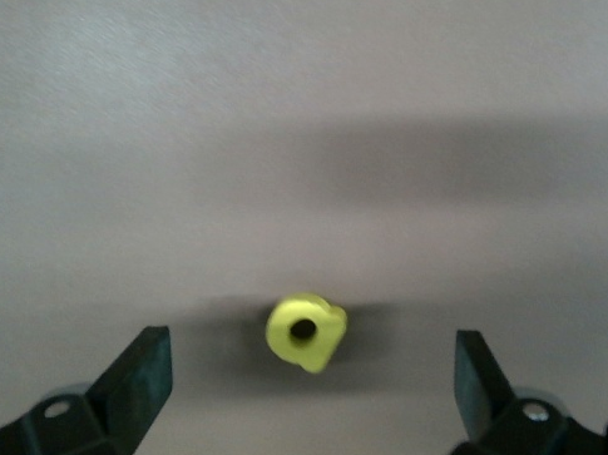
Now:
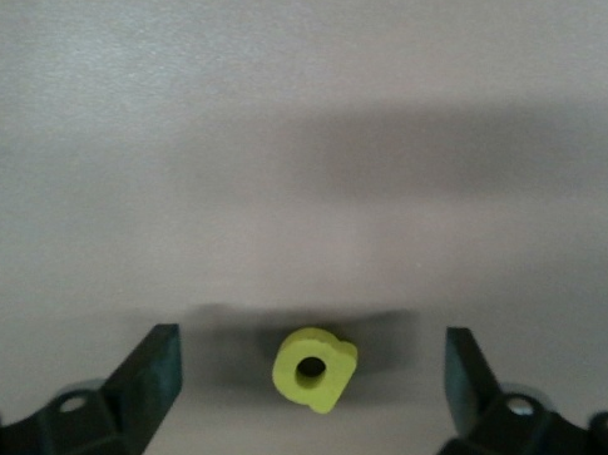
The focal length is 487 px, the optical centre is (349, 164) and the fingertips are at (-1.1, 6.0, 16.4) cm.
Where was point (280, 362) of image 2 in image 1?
[273, 323]
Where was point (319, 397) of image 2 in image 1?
[310, 357]
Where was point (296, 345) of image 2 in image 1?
[289, 307]
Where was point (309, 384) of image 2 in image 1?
[301, 344]
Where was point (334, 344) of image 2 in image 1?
[324, 306]
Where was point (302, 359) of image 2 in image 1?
[295, 321]
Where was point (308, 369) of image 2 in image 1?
[301, 332]
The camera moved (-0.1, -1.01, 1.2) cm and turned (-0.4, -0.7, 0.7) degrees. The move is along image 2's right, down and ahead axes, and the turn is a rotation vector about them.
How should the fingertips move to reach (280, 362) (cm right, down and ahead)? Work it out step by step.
Same point in image 1: (273, 323)
Lens distortion: small
Corrected for the turn = (273, 323) rotated by (0.4, 0.7, -0.7) degrees = (281, 320)
Disparity in y = 320 - 362 = -42 px
Pixels from centre = 320 - 164 = 156 px
Depth = (focal length * move down - pixels from centre * move ahead) / disparity = (487 * (-1.01) - 156 * 1.2) / (-42) = (-491.87 - 187.2) / (-42) = -679.07 / (-42) = 16.2 cm
Right of the camera = (x - centre x) * depth / focal length = (280 - 349) * 16.2 / 487 = -2.3 cm
Down from the camera = (y - centre y) * depth / focal length = (362 - 164) * 16.2 / 487 = 6.6 cm
Offset = (right, down, depth) - fingertips = (-2.3, 6.6, 16.2) - (-1.1, 6.0, 16.4) = (-1.2, 0.6, -0.2) cm
Between the fingers? yes
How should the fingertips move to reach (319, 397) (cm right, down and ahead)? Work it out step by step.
Same point in image 1: (310, 357)
Lens distortion: small
Corrected for the turn = (310, 357) rotated by (0.4, 0.7, -0.7) degrees = (318, 353)
Disparity in y = 353 - 397 = -44 px
Pixels from centre = 353 - 164 = 189 px
Depth = (focal length * move down - pixels from centre * move ahead) / disparity = (487 * (-1.01) - 189 * 1.2) / (-44) = (-491.87 - 226.8) / (-44) = -718.67 / (-44) = 16.3 cm
Right of the camera = (x - centre x) * depth / focal length = (319 - 349) * 16.3 / 487 = -1.0 cm
Down from the camera = (y - centre y) * depth / focal length = (397 - 164) * 16.3 / 487 = 7.8 cm
Offset = (right, down, depth) - fingertips = (-1.0, 7.8, 16.3) - (-1.1, 6.0, 16.4) = (0.1, 1.8, -0.1) cm
Between the fingers? no
